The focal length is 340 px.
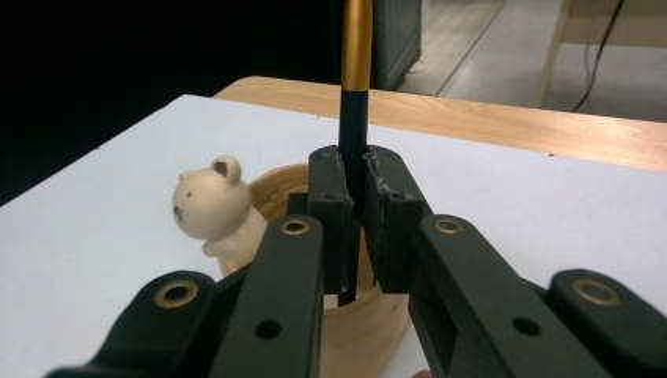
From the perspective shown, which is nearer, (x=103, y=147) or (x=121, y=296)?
(x=121, y=296)

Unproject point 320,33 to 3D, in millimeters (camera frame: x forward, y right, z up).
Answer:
(1214, -45, 551)

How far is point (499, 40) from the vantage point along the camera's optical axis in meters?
2.052

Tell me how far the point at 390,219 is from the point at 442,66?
2.038 metres

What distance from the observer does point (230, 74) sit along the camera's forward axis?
4.344 feet

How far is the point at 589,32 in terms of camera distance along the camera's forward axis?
3.564 feet

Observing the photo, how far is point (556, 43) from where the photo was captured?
116.9cm

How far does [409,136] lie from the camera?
0.932 feet

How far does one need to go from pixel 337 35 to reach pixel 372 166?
1223mm

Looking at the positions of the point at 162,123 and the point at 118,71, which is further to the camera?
the point at 118,71

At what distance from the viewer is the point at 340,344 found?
110 millimetres

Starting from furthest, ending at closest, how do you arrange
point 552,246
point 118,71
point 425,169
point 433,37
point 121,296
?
point 433,37 > point 118,71 > point 425,169 > point 121,296 > point 552,246

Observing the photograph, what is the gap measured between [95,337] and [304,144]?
7.79 inches

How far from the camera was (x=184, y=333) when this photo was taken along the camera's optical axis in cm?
5.1

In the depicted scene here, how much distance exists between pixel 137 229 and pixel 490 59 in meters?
2.062

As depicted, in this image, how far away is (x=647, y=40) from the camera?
1003mm

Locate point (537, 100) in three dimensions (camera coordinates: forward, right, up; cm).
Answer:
(135.0, 81.3, 35.2)
